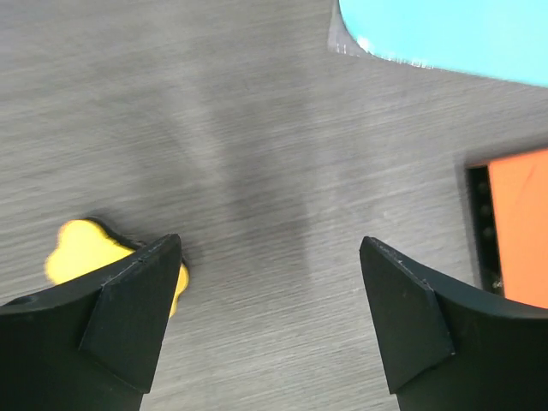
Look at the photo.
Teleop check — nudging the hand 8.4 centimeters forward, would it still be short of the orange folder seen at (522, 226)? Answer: nope
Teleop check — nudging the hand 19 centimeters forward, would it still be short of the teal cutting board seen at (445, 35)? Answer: nope
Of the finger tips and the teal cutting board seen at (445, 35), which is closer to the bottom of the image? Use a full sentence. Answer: The finger tips are closer to the bottom edge than the teal cutting board seen at (445, 35).
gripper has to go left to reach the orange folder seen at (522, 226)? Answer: nope
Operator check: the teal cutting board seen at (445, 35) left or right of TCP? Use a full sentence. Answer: The teal cutting board seen at (445, 35) is positioned to the gripper's right.
